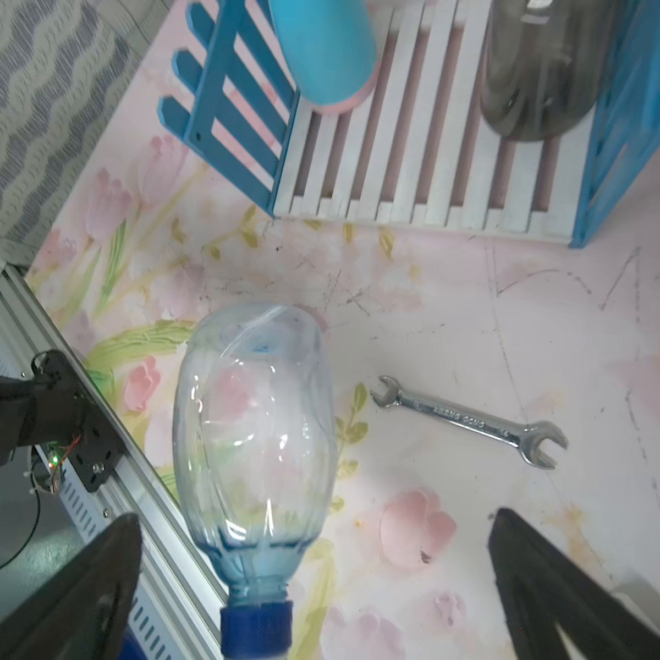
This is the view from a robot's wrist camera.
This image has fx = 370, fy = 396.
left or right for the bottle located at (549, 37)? right
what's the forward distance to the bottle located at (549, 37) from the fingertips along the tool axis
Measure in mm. 209
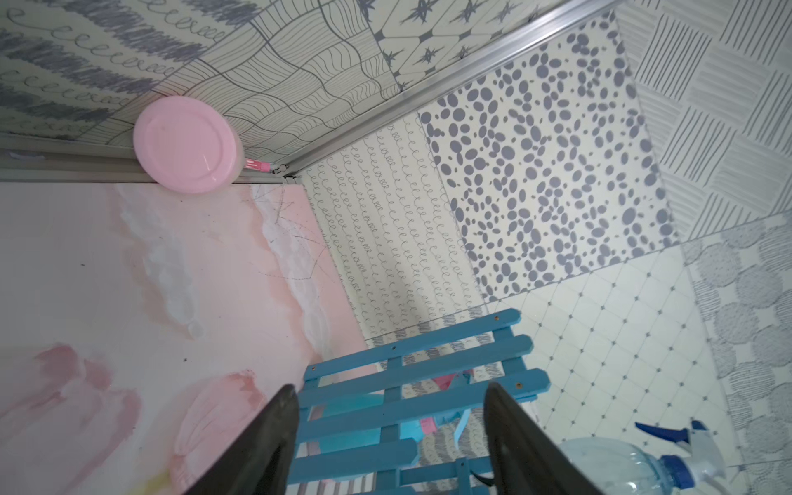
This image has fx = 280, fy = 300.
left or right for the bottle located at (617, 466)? right
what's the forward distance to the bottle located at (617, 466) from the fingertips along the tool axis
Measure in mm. 121
